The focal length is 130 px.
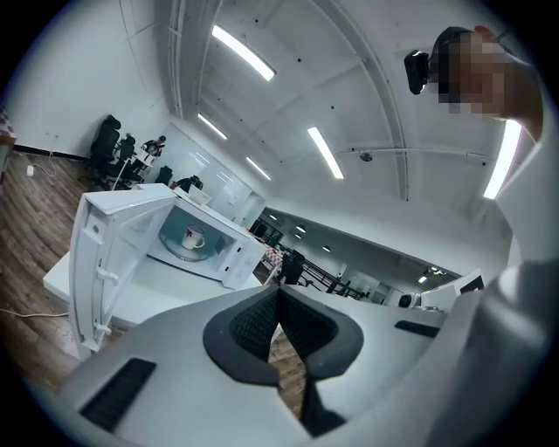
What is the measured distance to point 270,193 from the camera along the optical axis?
612.1cm

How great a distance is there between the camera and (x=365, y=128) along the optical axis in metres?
1.96

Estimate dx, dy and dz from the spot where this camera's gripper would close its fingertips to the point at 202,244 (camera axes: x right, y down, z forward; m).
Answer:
(-0.348, 0.046, 0.417)

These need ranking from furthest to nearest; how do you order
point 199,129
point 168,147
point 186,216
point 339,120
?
point 199,129 → point 168,147 → point 339,120 → point 186,216

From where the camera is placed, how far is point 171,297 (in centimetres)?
28.6

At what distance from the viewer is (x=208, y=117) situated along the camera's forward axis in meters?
3.74

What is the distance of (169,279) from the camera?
33.6 centimetres

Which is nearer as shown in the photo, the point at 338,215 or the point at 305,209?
the point at 338,215

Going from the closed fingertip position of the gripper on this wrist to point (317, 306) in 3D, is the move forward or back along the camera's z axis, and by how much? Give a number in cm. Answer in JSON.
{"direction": "back", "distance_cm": 3.9}

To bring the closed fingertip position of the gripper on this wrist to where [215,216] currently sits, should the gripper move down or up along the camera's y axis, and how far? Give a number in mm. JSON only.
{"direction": "up", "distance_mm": 78}

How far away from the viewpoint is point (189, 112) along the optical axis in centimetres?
356.5

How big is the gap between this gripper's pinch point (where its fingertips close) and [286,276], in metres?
2.38

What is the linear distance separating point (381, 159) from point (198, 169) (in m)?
5.67

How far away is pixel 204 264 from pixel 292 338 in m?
0.56

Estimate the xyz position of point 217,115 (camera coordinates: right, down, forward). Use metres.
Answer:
(-2.337, -3.991, 3.865)

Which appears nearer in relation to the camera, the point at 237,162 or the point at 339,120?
the point at 339,120

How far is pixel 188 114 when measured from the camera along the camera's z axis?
3605 millimetres

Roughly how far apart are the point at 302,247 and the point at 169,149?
6527mm

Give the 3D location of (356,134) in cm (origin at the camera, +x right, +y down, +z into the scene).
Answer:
(158.0, -181.3, 218.5)

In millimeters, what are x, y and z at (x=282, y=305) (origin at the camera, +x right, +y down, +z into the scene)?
(2, 66, 95)

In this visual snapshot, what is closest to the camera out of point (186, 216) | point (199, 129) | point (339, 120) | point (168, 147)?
point (186, 216)

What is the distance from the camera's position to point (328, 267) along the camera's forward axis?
5.13m

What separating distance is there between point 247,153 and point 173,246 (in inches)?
234.01

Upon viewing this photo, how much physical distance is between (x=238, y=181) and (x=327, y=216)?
3914mm

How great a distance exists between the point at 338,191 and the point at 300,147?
5.799ft

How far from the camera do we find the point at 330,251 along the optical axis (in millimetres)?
5163
